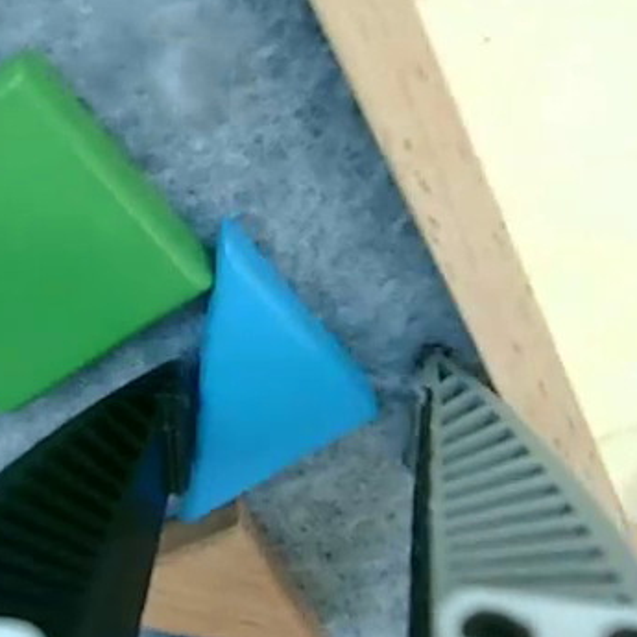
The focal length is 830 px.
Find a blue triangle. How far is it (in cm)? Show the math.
Pixel: (268, 392)
Edge pixels: (200, 369), (375, 397)
Span in pixels = √((375 - 200)² + (397 - 369)²) = 177 px
Actual span ≈ 2.4 cm
Depth = focal length · actual span / span in pixels = 830 · 2.4 / 177 = 11.3 cm
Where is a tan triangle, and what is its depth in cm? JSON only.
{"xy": [213, 586], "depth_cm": 12.6}
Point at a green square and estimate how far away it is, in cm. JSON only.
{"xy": [10, 235], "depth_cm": 9.5}
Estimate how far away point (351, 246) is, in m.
0.108
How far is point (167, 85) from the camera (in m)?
0.097
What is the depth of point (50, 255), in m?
0.097
